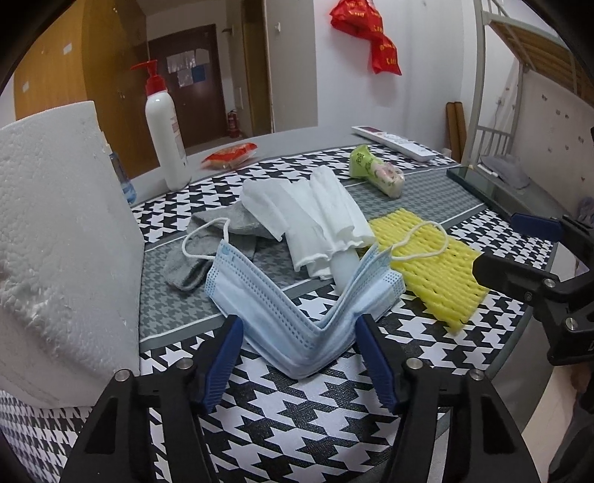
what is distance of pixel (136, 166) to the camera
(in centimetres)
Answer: Estimated at 141 centimetres.
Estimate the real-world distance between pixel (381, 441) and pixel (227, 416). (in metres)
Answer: Around 0.08 metres, point to point.
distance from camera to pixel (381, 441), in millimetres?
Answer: 83 millimetres, roughly.
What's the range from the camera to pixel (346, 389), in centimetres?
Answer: Roughly 11 centimetres from the viewpoint.
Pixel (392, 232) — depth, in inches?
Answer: It's roughly 7 inches from the lens.
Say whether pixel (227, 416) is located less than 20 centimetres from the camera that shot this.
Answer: Yes.
